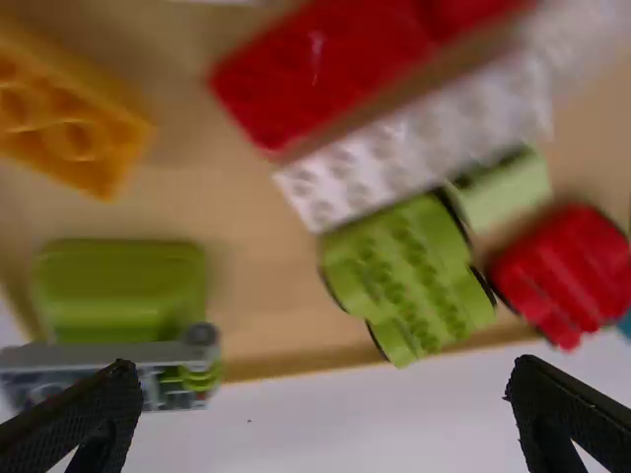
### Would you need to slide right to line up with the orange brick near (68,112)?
nope

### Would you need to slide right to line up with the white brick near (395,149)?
yep

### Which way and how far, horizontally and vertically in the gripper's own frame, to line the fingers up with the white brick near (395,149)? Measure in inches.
1.0 inches right, 1.6 inches up

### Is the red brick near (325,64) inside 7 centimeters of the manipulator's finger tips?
nope

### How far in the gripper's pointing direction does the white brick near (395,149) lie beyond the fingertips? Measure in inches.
around 2.7 inches

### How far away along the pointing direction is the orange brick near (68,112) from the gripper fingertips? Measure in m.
around 0.046 meters

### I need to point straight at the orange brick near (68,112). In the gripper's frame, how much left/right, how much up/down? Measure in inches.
2.9 inches left, 2.3 inches up

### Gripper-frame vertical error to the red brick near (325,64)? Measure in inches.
2.7 inches up

